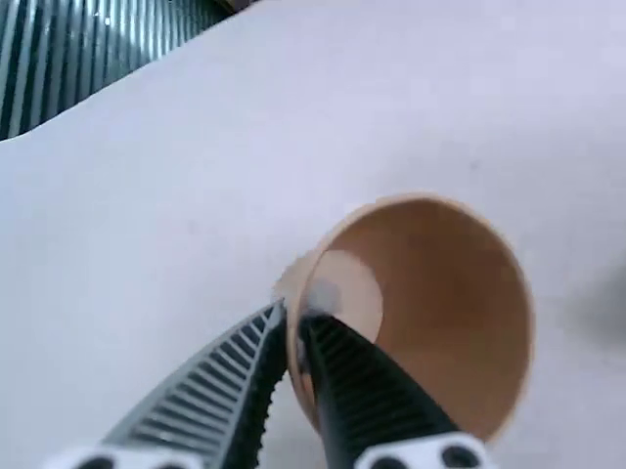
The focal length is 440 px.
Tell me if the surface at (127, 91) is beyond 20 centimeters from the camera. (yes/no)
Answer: yes
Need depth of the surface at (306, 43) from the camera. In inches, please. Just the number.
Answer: 12.0
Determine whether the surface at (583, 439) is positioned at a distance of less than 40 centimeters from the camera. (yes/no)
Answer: yes
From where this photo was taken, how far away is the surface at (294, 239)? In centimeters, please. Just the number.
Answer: 26.4
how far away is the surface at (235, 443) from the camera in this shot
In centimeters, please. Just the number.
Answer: 8.3
